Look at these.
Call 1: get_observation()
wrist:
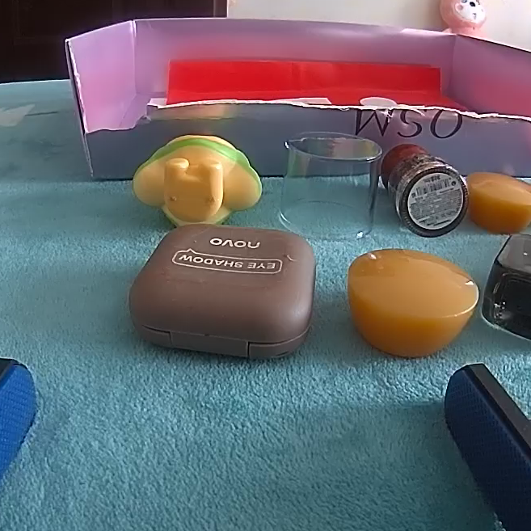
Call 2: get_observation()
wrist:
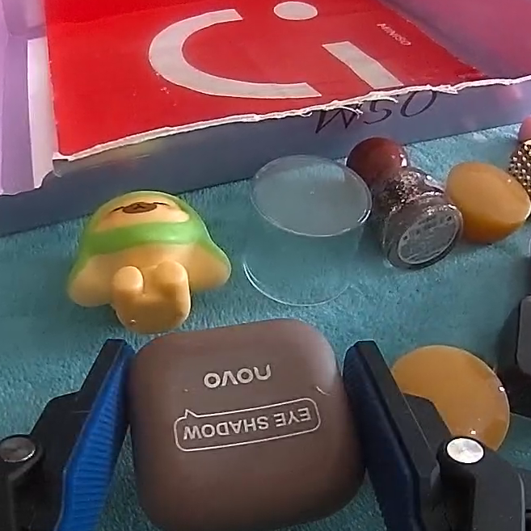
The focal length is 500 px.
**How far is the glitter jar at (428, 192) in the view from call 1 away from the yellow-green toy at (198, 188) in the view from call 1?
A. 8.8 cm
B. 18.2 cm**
A

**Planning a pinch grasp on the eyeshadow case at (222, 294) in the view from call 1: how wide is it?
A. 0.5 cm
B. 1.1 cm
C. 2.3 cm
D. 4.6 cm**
D

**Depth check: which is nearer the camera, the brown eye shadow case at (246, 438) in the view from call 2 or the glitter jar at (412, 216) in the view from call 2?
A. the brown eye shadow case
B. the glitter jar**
A

